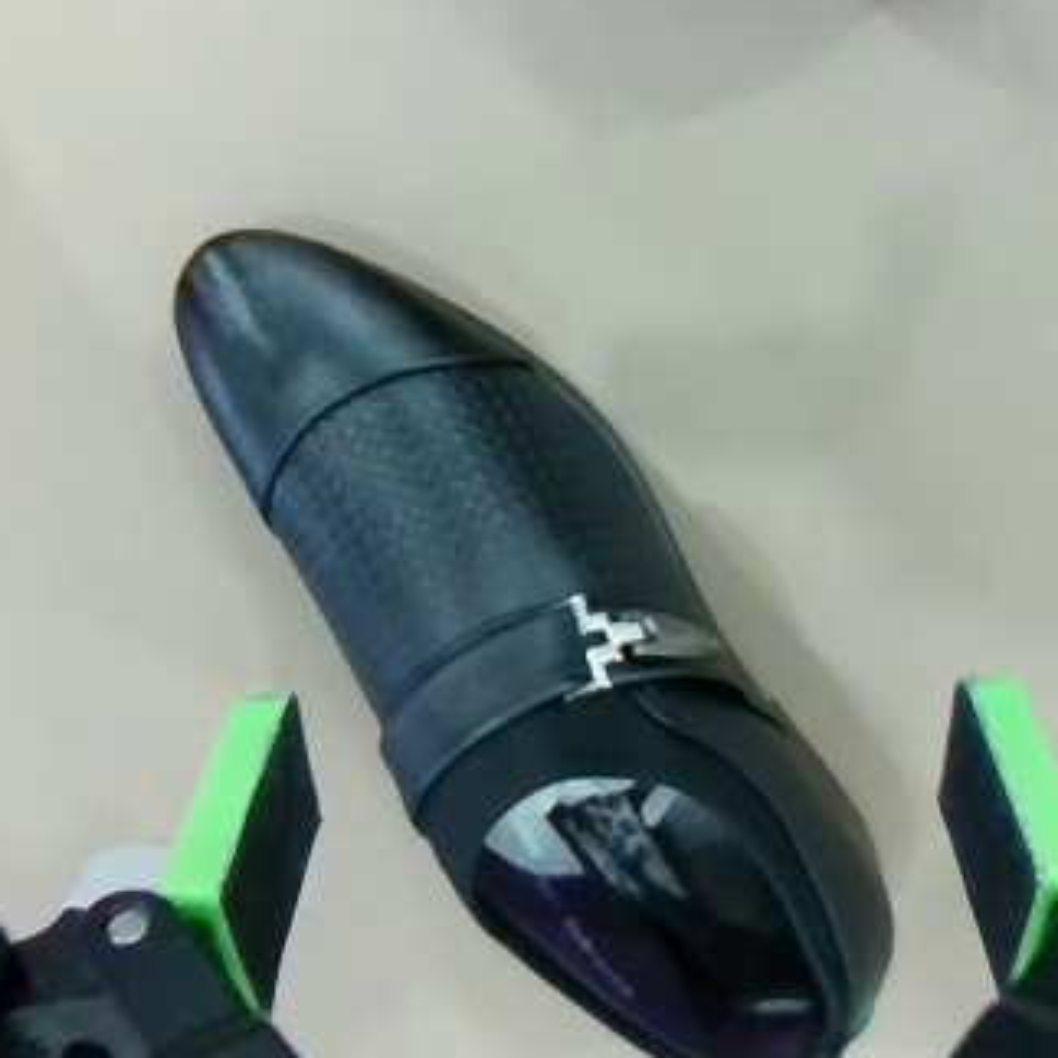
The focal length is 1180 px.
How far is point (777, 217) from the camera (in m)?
0.320
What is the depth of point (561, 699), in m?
0.253
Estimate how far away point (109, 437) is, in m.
0.358
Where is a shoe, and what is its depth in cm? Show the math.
Position in the image: (732, 981)
Opposite edges: (380, 743), (679, 554)
Size in pixels = sqrt((679 - 380)^2 + (743 - 554)^2) = 354 px
Real size: about 9.0 cm
Depth = focal length * real size / size in pixels = 1180 * 9.0 / 354 = 30.0 cm
